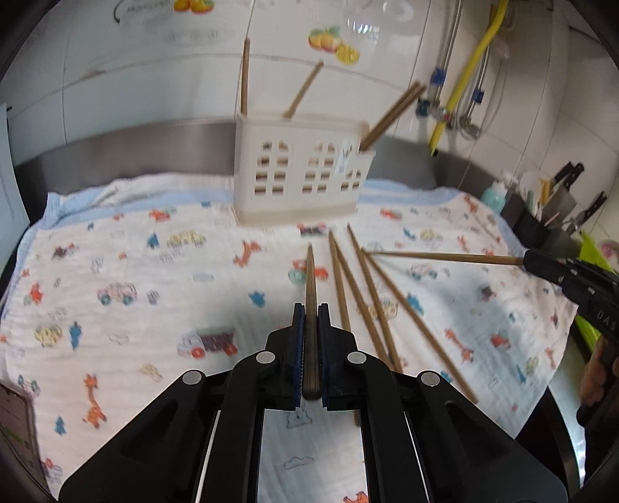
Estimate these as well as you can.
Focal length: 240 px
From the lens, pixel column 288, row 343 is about 91 mm away.
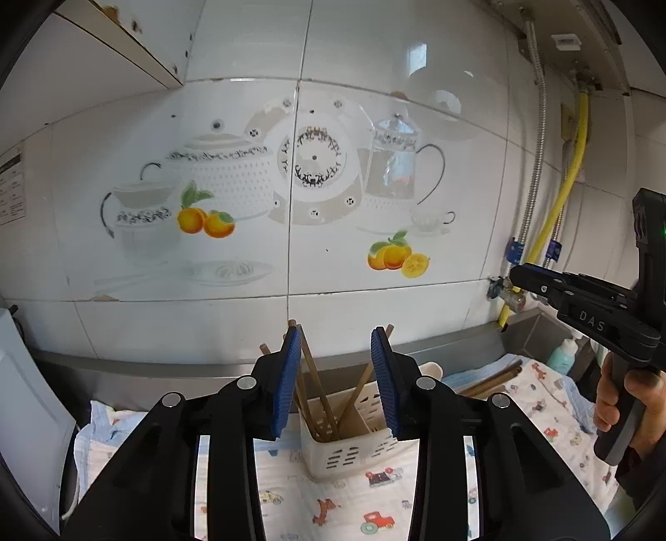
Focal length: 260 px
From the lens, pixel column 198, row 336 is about 298 mm away.
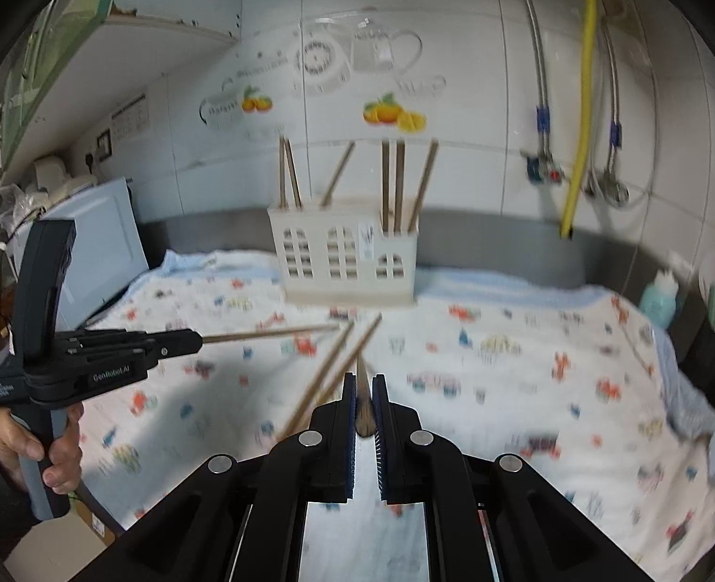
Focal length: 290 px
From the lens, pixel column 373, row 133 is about 421 mm away.
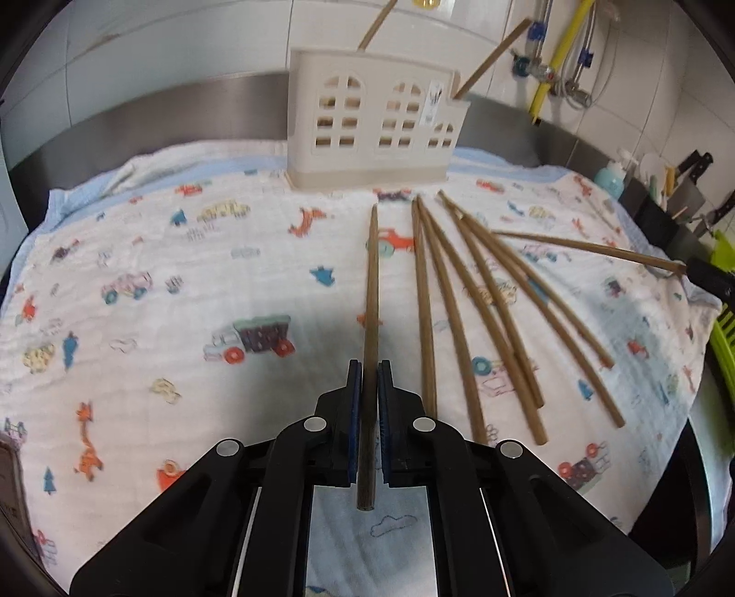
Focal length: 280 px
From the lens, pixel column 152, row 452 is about 94 mm away.
